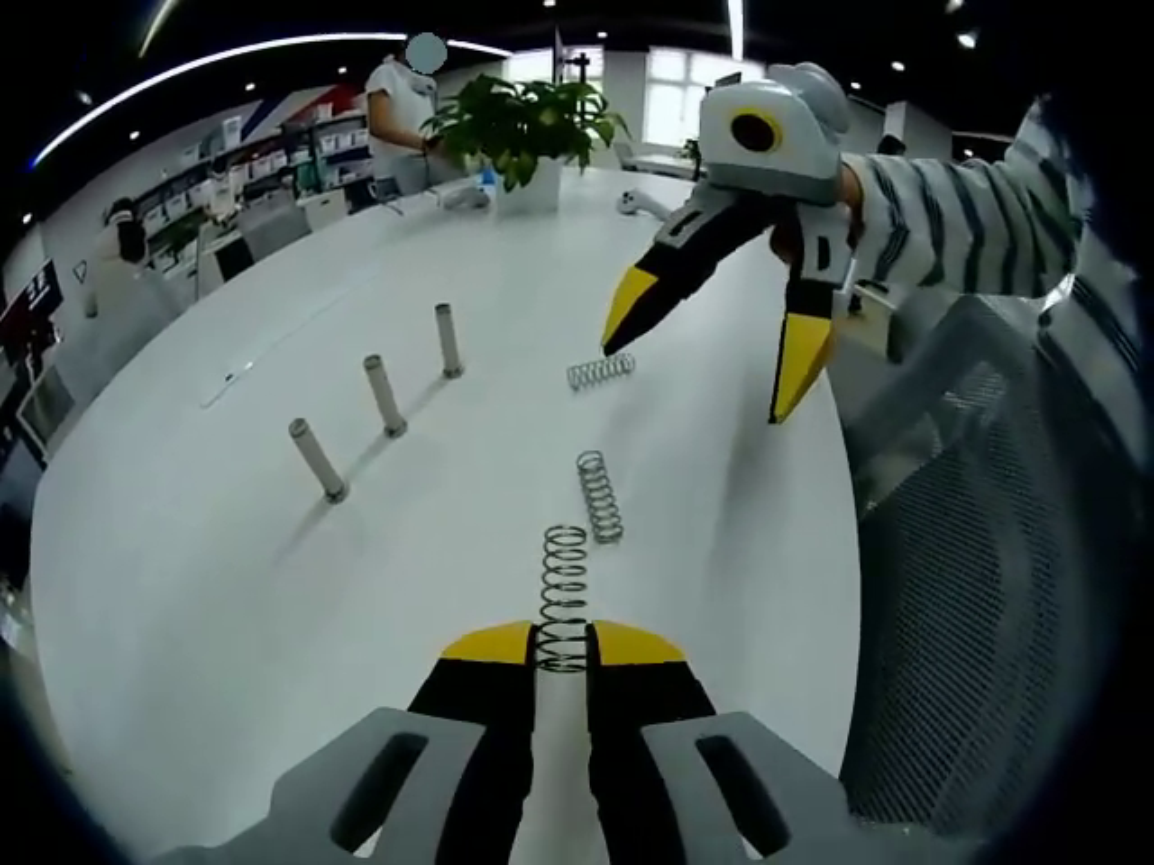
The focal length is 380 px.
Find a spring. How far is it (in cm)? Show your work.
Pixel: (563, 577)
Edge pixels: (541, 598), (585, 600)
Apparent span = √((585 - 541)² + (600 - 598)²) = 44 px
True span ≈ 2.0 cm
Distance from the camera = focal length · true span / apparent span = 380 · 2.0 / 44 = 17.3 cm
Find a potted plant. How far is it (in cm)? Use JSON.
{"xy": [531, 127], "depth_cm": 51.5}
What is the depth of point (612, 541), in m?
0.19
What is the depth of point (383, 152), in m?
0.96
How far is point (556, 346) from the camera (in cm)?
31.3
